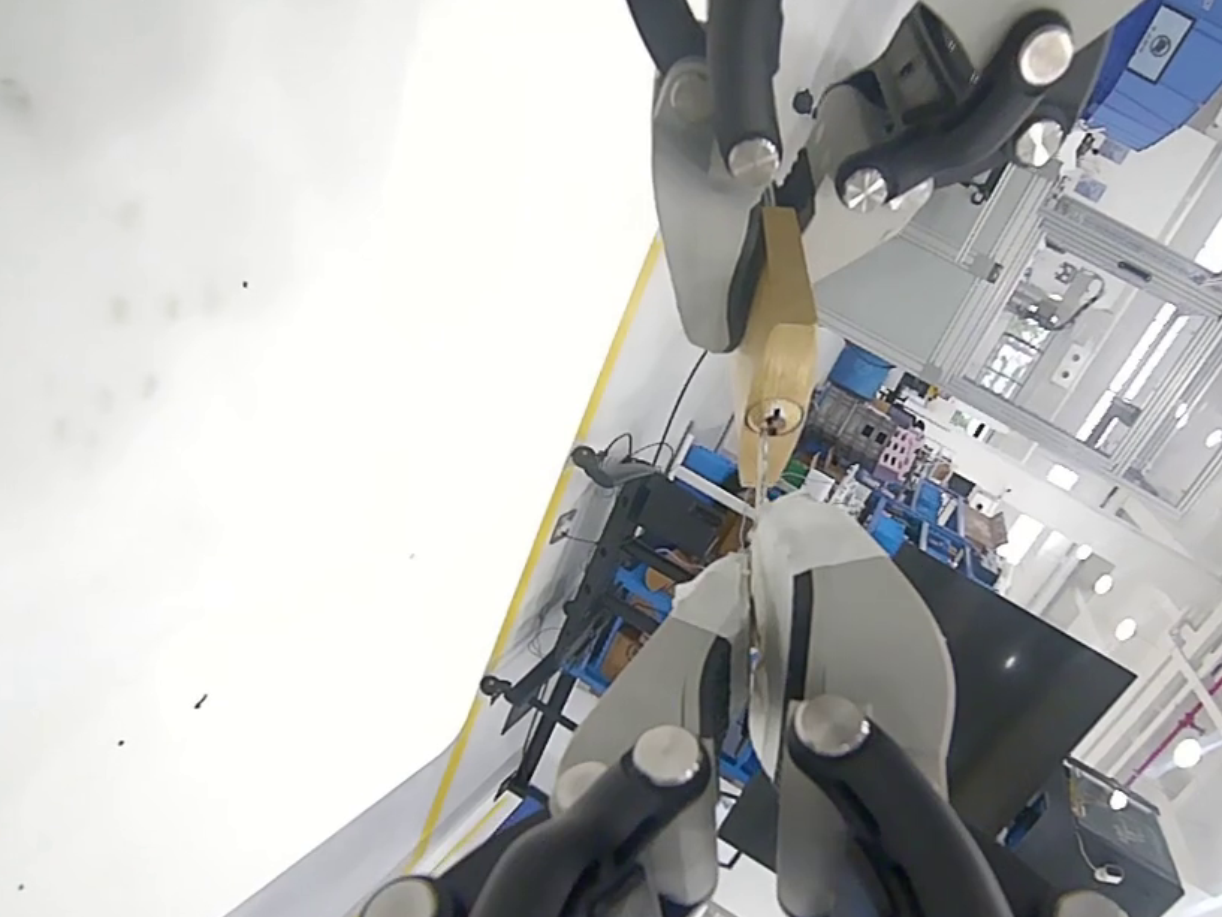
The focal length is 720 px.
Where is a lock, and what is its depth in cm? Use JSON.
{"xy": [783, 356], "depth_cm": 12.7}
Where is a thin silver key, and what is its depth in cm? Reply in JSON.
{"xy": [766, 467], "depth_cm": 14.4}
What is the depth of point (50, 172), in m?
0.17
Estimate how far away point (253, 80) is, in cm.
20.9
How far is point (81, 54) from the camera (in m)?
0.17
